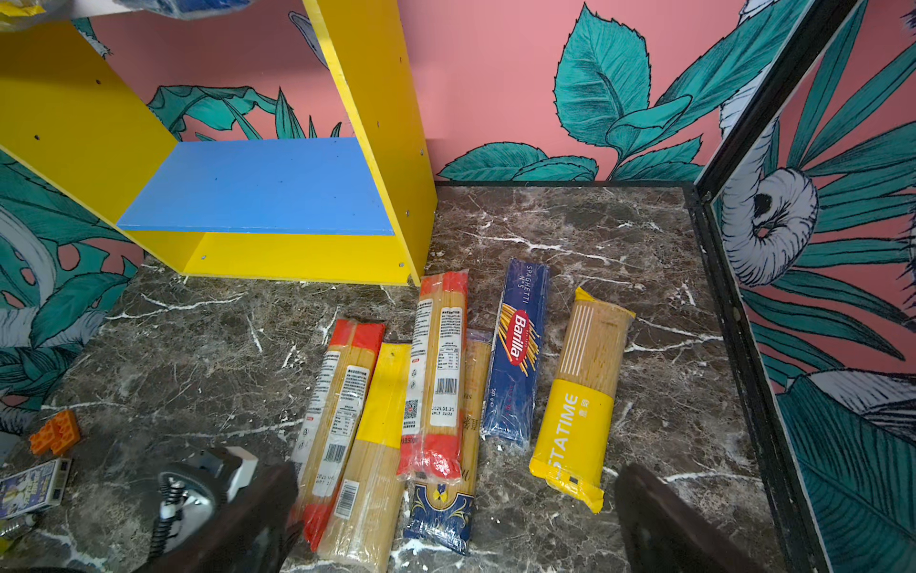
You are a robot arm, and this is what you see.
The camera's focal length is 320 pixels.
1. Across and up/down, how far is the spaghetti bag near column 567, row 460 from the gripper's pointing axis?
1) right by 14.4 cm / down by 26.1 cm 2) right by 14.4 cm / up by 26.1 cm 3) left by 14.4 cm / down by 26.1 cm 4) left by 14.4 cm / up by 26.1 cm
1)
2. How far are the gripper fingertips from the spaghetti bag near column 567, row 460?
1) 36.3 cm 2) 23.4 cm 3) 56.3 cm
1)
